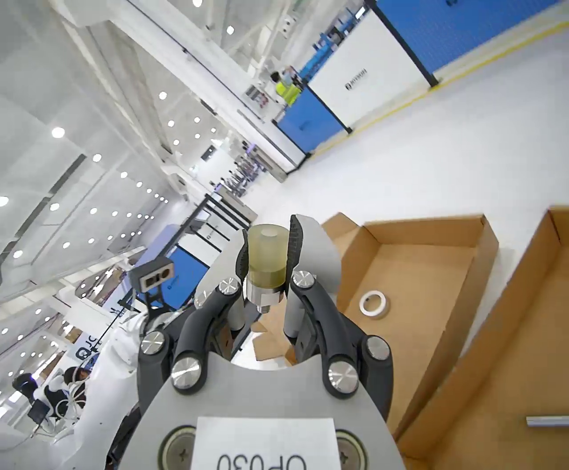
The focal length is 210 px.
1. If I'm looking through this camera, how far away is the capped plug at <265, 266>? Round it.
0.1 m, roughly.
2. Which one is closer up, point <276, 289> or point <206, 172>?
Pretty sure it's point <276, 289>.
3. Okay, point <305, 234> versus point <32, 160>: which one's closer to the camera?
Point <305, 234> is closest.
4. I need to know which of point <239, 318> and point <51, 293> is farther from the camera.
Point <51, 293>, I'd say.
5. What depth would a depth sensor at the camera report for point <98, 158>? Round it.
4.1 m or so.
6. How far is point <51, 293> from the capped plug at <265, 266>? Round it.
About 6.3 m, straight-line.
